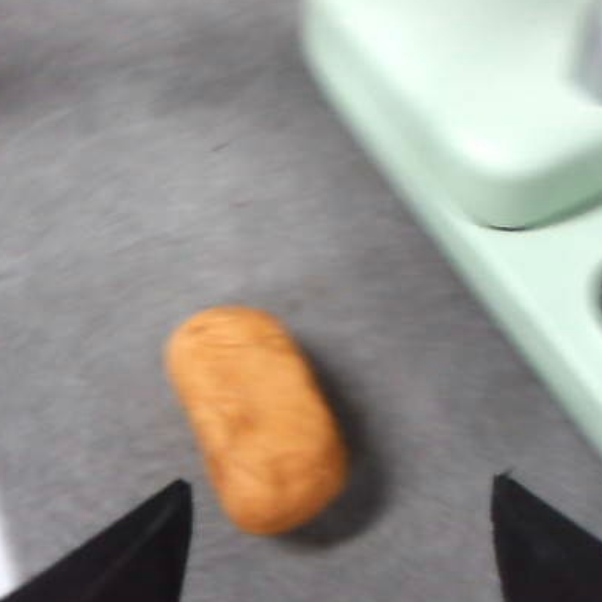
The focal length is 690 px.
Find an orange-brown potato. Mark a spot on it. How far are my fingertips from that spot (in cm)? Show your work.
Where the fingertips would meet: at (345, 501), depth ≈ 12.3 cm
Orange-brown potato: at (263, 425), depth ≈ 23.4 cm
Ahead = object depth − fingertip depth = 23.4 − 12.3 = 11.1 cm
Right of the fingertips ≈ -2.7 cm
Down from the fingertips ≈ 0.1 cm
Distance = √(ahead² + right² + down²) = √(11.1² + (-2.7)² + 0.1²) = 11.4 cm
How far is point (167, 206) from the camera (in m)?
0.346
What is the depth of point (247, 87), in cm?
38.6
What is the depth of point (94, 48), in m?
0.411
